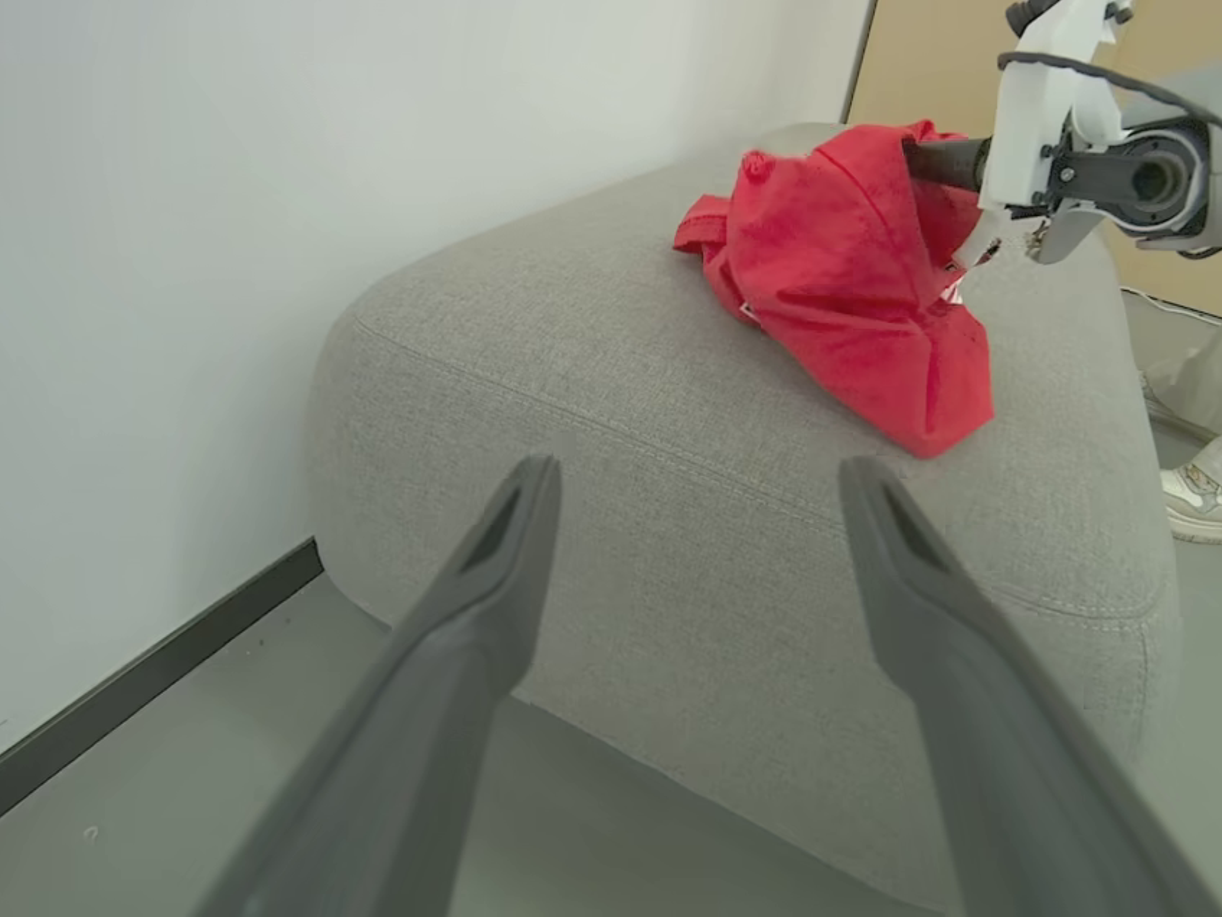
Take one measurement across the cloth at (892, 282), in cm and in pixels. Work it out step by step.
Actual size: about 17.2 cm
Edge pixels: (773, 156), (991, 388)
Size in the image = sqrt((991 - 773)^2 + (388 - 156)^2) = 318 px
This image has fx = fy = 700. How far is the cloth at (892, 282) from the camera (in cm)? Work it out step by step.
Distance = focal length * actual size / size in the image = 700 * 17.2 / 318 = 37.9 cm
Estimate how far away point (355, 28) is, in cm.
47.7
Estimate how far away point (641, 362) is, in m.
0.403
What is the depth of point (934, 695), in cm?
7.8
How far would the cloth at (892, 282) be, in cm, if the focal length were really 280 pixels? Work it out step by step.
Distance = focal length * actual size / size in the image = 280 * 17.2 / 318 = 15.1 cm
